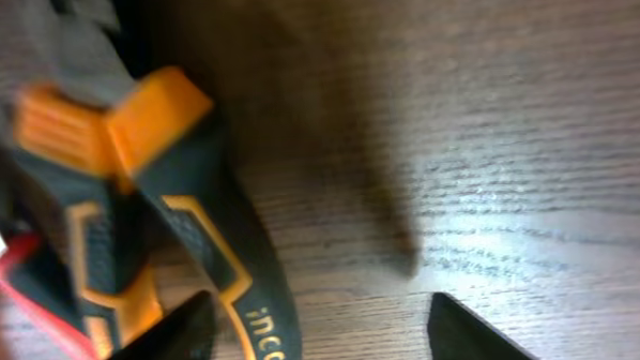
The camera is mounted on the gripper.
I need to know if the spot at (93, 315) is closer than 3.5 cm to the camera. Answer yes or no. no
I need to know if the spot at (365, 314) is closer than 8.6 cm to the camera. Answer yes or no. no
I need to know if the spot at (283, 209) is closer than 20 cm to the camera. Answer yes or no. yes
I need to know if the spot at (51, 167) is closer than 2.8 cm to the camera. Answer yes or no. no
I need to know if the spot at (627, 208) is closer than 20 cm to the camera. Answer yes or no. yes
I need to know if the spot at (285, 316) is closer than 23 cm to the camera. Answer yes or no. yes
